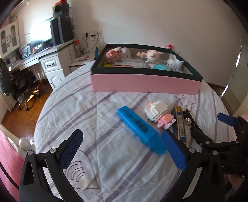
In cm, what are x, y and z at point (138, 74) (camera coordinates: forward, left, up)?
(18.5, -3.3, 5.5)

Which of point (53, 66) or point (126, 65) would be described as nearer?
point (126, 65)

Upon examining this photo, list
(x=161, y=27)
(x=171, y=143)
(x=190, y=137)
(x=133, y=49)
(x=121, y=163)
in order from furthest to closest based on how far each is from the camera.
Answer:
(x=161, y=27) > (x=133, y=49) > (x=190, y=137) > (x=121, y=163) > (x=171, y=143)

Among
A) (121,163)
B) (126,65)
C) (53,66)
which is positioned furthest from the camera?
(53,66)

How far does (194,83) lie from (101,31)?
133.7cm

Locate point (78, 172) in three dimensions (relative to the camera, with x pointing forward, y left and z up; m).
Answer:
(0.095, 0.059, -0.096)

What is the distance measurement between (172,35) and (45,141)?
168.6cm

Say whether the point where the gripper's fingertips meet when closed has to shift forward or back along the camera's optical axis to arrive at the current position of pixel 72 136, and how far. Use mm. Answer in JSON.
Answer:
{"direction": "back", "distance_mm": 44}

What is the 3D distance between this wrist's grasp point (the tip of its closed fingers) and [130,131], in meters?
0.025

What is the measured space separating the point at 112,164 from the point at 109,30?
1.418 m

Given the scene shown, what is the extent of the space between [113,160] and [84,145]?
49mm

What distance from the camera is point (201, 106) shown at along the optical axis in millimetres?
183

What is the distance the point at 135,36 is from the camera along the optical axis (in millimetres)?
1103

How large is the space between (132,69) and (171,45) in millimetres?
1451

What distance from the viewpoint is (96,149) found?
12.3 cm

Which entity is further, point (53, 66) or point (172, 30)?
point (172, 30)

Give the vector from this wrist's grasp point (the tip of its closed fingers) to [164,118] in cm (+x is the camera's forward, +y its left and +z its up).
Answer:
(1.3, -7.0, 0.8)

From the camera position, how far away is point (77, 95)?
0.201 metres

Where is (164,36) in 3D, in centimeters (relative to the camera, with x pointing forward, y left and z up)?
(105.7, -63.8, 97.8)

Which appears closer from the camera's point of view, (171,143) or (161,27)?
(171,143)

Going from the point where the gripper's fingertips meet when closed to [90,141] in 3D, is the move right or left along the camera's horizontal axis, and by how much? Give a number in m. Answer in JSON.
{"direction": "left", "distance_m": 0.047}

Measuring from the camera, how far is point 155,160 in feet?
0.364

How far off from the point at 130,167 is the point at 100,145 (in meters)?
0.054

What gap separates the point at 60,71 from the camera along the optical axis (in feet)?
2.890

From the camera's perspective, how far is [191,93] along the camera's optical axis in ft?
0.705

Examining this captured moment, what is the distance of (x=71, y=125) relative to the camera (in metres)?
0.147

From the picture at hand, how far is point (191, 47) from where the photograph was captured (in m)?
1.109
